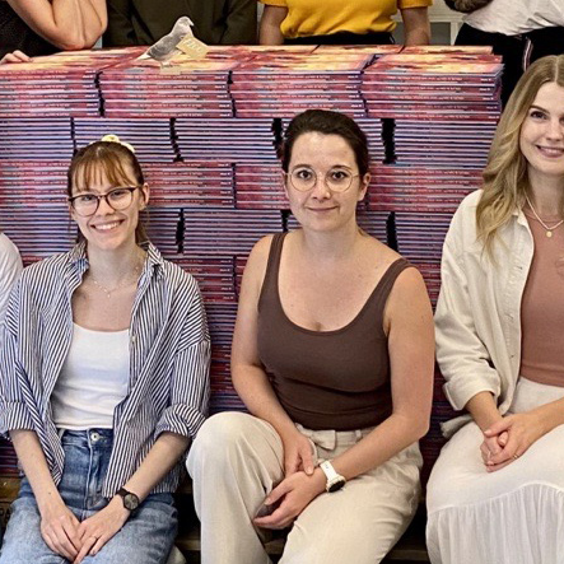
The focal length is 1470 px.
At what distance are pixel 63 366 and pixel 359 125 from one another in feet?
2.73

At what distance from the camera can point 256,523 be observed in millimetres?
2931

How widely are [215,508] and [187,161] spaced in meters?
0.85

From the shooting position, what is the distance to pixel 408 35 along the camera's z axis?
405cm

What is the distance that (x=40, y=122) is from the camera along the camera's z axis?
3353mm

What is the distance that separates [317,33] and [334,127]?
41.1 inches

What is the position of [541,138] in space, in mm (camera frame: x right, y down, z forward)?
(520, -288, 2942)

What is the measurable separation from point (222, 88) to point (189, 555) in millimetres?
1061

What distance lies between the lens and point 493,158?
3038mm

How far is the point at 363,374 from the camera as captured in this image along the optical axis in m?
3.01

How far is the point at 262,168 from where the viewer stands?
3305mm

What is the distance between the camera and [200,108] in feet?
10.8

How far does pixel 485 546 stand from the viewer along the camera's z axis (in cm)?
281

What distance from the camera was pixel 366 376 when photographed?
301cm

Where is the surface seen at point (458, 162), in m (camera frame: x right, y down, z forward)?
(0.39, -0.26, 3.23)

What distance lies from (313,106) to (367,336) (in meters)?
0.57

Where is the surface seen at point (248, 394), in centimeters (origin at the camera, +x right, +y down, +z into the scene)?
(-7, 23, 308)

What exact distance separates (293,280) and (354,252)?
0.14m
